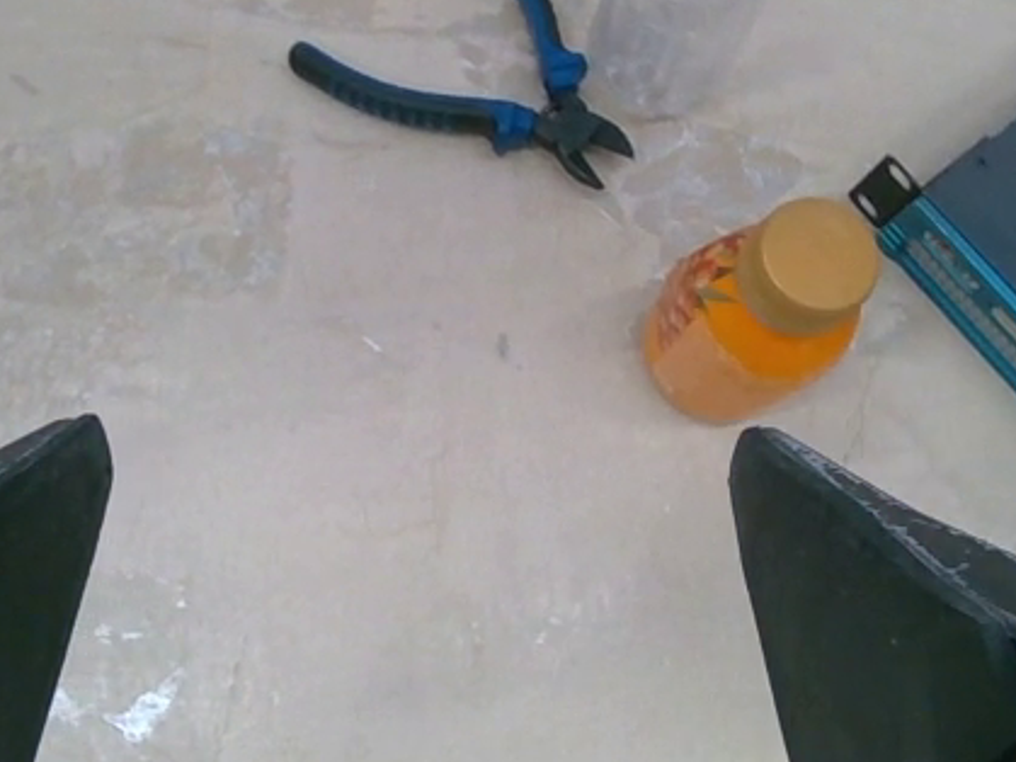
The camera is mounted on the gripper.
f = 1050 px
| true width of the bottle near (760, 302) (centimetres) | 5.6 |
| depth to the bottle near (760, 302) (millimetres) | 331 |
